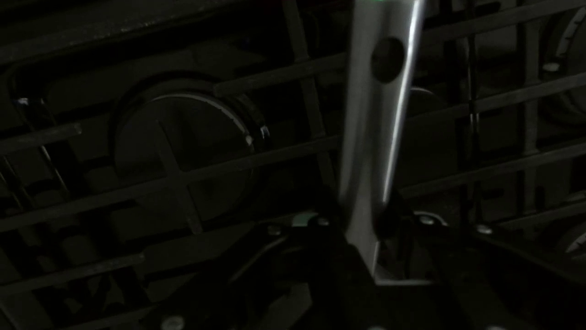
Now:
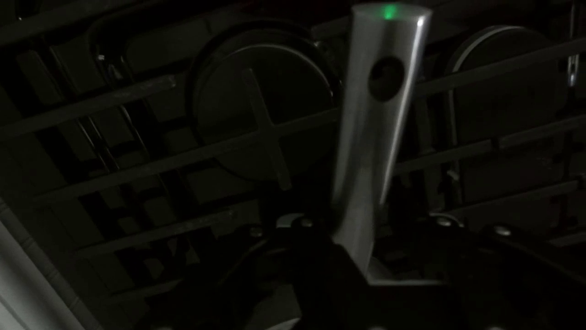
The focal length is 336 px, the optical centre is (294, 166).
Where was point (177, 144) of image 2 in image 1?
[99, 184]
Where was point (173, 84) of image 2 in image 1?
[79, 131]
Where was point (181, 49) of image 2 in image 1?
[103, 94]
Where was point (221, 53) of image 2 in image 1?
[140, 100]
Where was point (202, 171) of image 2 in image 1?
[124, 210]
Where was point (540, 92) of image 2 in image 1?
[444, 145]
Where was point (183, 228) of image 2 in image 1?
[92, 270]
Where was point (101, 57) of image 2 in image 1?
[23, 99]
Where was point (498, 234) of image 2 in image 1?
on the gripper
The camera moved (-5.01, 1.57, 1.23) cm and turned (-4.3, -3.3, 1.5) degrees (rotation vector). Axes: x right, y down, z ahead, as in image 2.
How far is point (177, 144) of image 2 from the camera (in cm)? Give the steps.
In image 1: (99, 184)
Lens distortion: small
With the camera's turn undone = (99, 184) rotated by (4.3, 3.3, -1.5) degrees = (125, 163)
Shift in x = 125 − 177 = -52 px
Pixels from centre = 125 − 294 = -169 px
Depth = (focal length × move right − pixels from centre × move ahead) ÷ shift = (336 × (-5.01) − (-169) × 1.23) ÷ (-52) = (-1683.36 − (-207.87)) ÷ (-52) = -1475.49 ÷ (-52) = 28.4 cm
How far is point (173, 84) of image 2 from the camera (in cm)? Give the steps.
In image 1: (79, 131)
Lens distortion: small
With the camera's turn undone = (79, 131) rotated by (4.3, 3.3, -1.5) degrees = (102, 112)
Shift in x = 102 − 173 = -71 px
Pixels from centre = 102 − 294 = -192 px
Depth = (focal length × move right − pixels from centre × move ahead) ÷ shift = (336 × (-5.01) − (-192) × 1.23) ÷ (-71) = (-1683.36 − (-236.16)) ÷ (-71) = -1447.2 ÷ (-71) = 20.4 cm
